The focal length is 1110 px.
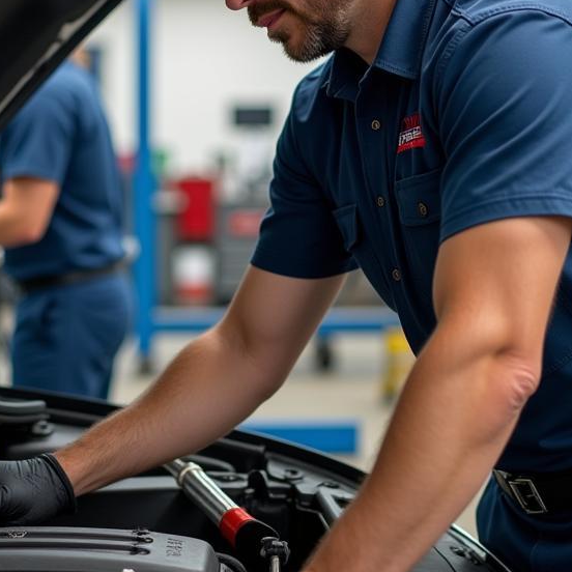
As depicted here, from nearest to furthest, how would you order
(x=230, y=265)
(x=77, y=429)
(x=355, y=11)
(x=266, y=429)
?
(x=355, y=11)
(x=77, y=429)
(x=266, y=429)
(x=230, y=265)

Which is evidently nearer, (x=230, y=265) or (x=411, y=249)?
(x=411, y=249)

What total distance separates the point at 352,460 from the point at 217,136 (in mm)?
9097

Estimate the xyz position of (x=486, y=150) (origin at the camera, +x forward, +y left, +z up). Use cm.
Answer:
(105, -19, 13)

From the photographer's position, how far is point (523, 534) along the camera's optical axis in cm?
135

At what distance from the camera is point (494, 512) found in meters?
1.43

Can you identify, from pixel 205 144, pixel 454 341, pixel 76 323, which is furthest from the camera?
pixel 205 144

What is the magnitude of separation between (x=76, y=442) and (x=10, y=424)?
0.58 ft

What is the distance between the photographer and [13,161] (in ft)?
8.61

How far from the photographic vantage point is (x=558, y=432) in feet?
4.03

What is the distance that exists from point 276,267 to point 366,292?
15.8 feet

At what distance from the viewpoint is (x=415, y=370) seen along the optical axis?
100cm

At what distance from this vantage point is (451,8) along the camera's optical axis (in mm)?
1227

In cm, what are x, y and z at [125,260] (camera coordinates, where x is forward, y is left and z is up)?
(287, 42, 7)

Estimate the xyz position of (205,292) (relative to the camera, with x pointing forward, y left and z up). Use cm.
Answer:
(915, 66, -5)

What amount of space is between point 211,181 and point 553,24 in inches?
320

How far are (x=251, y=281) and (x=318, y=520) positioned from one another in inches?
12.8

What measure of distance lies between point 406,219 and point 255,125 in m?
7.69

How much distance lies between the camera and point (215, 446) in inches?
63.2

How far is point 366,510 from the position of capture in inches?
38.3

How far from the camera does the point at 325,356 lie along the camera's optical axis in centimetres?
654

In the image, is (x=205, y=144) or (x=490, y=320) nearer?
(x=490, y=320)

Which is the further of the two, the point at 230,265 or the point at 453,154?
the point at 230,265
